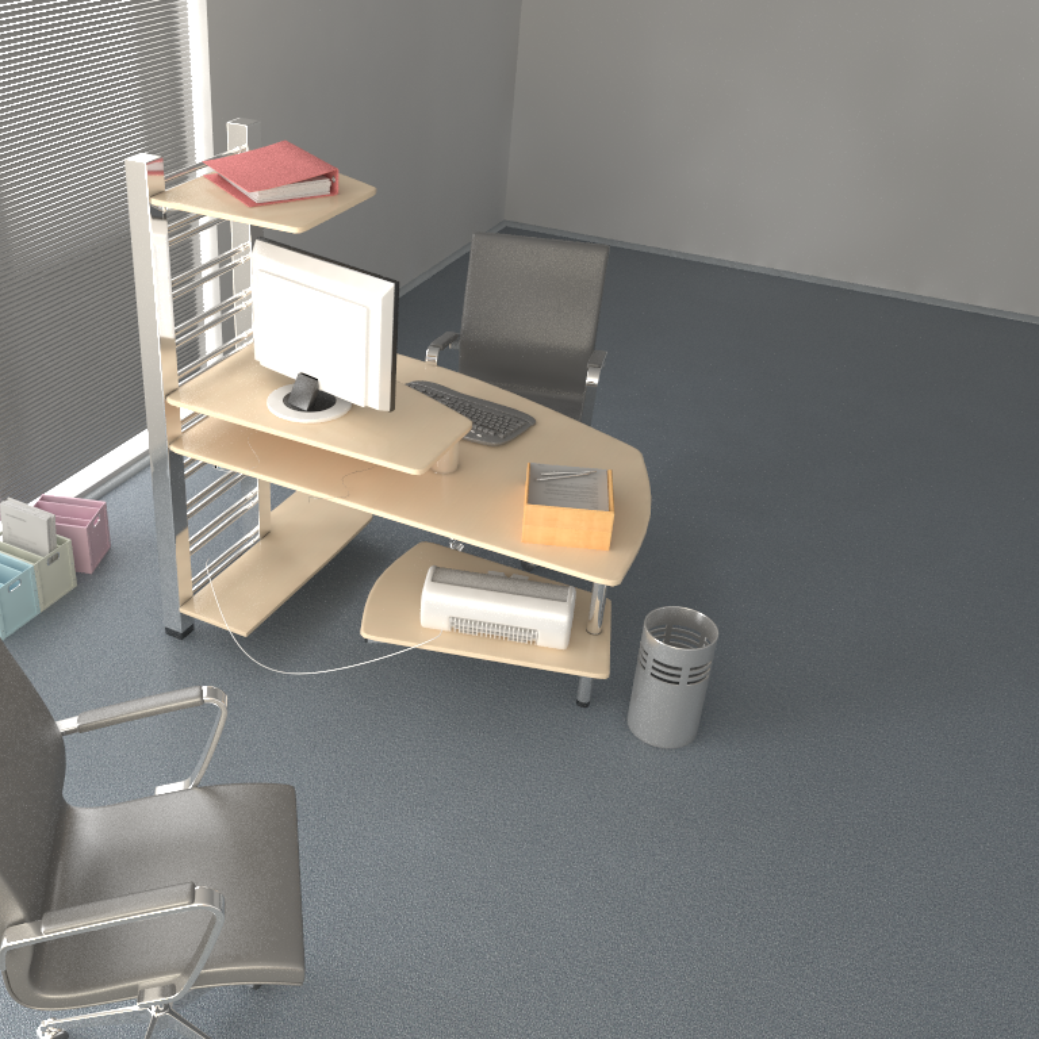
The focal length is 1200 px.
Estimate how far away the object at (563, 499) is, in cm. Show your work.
Endpoints: (523, 507), (614, 507)
Actual span ≈ 24.2 cm
Span in pixels = 614 − 523 = 91 px
Depth = focal length × actual span ÷ span in pixels = 1200 × 24.2 ÷ 91 = 319.1 cm
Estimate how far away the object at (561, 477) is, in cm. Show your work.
Endpoints: (536, 478), (594, 473)
Actual span ≈ 15.9 cm
Span in pixels = √((594 − 536)² + (478 − 473)²) = 58 px
Depth = focal length × actual span ÷ span in pixels = 1200 × 15.9 ÷ 58 = 329.0 cm
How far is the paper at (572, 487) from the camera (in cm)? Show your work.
Endpoints: (527, 484), (609, 491)
Actual span ≈ 22.0 cm
Span in pixels = √((609 − 527)² + (491 − 484)²) = 82 px
Depth = focal length × actual span ÷ span in pixels = 1200 × 22.0 ÷ 82 = 322.0 cm
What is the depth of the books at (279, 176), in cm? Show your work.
Endpoints: (214, 181), (332, 165)
Actual span ≈ 32.4 cm
Span in pixels = √((332 − 214)² + (181 − 165)²) = 119 px
Depth = focal length × actual span ÷ span in pixels = 1200 × 32.4 ÷ 119 = 326.7 cm
